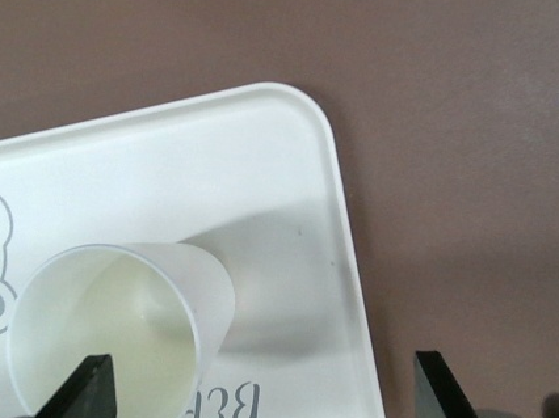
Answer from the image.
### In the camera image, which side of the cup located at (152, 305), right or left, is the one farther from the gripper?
left

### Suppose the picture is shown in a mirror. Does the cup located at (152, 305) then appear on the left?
no

